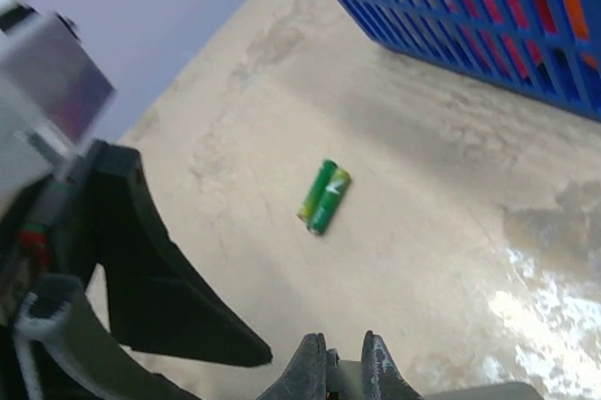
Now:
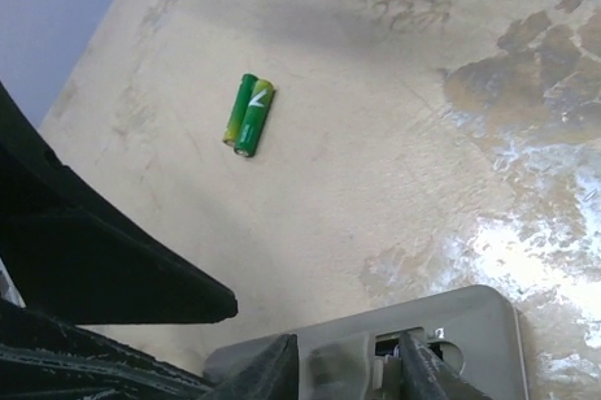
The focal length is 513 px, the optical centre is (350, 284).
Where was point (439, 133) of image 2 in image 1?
[494, 263]
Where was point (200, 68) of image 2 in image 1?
[282, 136]
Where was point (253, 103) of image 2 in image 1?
[331, 189]
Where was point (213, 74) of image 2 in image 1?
[294, 146]
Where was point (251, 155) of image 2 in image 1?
[320, 233]
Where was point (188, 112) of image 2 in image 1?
[265, 175]
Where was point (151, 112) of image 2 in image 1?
[229, 164]
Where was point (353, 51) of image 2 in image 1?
[427, 165]
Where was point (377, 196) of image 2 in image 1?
[431, 304]
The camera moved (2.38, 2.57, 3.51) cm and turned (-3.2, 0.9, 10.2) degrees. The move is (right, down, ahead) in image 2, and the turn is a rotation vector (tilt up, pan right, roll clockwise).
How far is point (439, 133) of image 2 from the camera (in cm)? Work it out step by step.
Same point in image 1: (494, 263)
Lens distortion: small
Without the rotation = (494, 263) rotated by (3.2, -0.9, -10.2) degrees = (478, 210)
Parallax in y = 210 − 133 = 77 px
Pixels from centre = 210 − 284 = -74 px
Depth = (focal length × move down − pixels from centre × move ahead) / parallax = (513 × 2.57 − (-74) × 3.51) / 77 = (1318.41 − (-259.74)) / 77 = 1578.15 / 77 = 20.5 cm
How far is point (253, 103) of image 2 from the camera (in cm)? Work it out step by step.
Same point in image 1: (331, 189)
Lens distortion: small
Without the rotation = (331, 189) rotated by (3.2, -0.9, -10.2) degrees = (303, 165)
Parallax in y = 165 − 103 = 62 px
Pixels from centre = 165 − 284 = -119 px
Depth = (focal length × move down − pixels from centre × move ahead) / parallax = (513 × 2.57 − (-119) × 3.51) / 62 = (1318.41 − (-417.69)) / 62 = 1736.1 / 62 = 28.0 cm
